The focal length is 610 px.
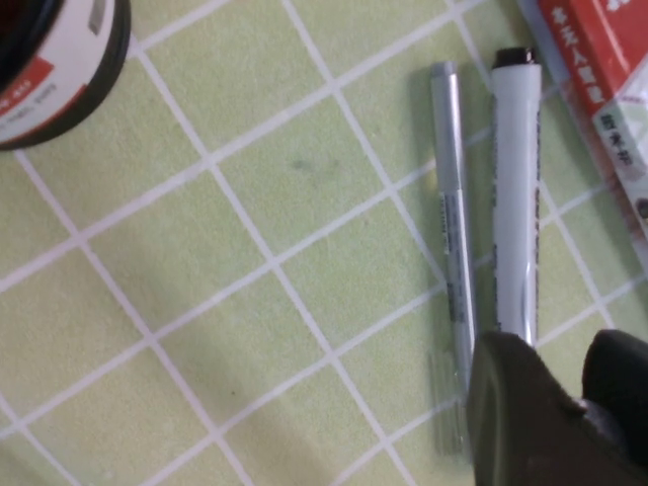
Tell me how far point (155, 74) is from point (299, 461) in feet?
0.45

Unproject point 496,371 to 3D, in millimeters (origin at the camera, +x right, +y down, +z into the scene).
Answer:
(28, 19, 97)

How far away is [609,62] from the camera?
0.646 ft

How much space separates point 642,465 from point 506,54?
0.464ft

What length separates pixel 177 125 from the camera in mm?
194

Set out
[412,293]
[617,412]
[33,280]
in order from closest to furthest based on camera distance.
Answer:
[617,412] → [33,280] → [412,293]

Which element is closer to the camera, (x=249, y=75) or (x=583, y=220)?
(x=249, y=75)

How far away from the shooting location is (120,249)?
196 mm

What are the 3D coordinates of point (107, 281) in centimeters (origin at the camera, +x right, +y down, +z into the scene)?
(-6.7, 1.0, 19.7)

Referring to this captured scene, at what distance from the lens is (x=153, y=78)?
0.628 ft

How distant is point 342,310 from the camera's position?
0.21m

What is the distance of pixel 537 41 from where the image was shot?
0.21 metres

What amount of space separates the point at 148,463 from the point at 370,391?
0.08 m

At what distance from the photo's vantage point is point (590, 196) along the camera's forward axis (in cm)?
22.1

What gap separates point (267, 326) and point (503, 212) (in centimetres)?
8.8

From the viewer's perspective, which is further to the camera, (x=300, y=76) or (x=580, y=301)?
(x=580, y=301)

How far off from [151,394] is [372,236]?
0.09 metres

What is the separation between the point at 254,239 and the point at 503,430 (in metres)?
0.14

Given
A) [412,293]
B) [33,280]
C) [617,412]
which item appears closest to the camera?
[617,412]

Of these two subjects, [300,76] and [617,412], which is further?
[300,76]

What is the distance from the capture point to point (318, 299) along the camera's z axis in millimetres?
210

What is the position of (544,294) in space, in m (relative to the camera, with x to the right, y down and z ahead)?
(0.082, 0.016, 0.223)

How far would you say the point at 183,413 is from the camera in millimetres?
207
